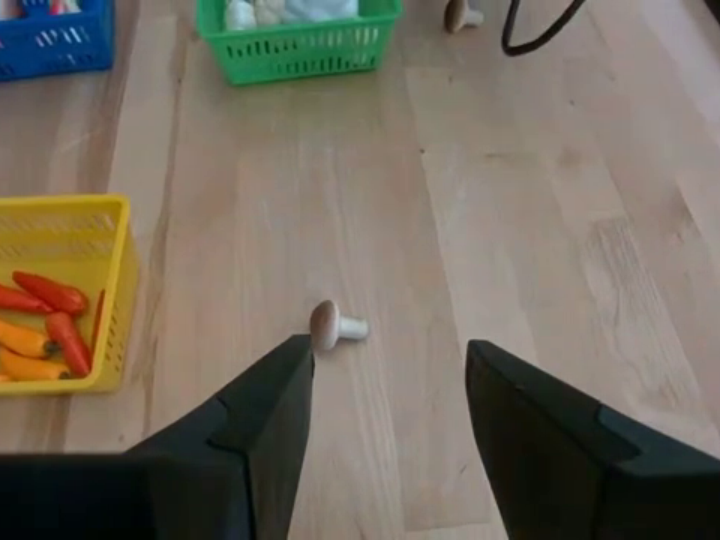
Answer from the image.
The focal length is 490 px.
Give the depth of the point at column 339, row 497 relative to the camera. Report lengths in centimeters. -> 26.3 cm
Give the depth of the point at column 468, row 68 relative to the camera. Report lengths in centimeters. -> 42.1 cm
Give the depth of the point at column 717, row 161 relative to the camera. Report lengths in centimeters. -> 38.2 cm
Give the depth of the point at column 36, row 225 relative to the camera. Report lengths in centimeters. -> 28.8 cm
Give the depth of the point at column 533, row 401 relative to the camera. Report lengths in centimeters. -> 7.7 cm
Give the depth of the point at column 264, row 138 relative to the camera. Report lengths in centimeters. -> 37.7 cm
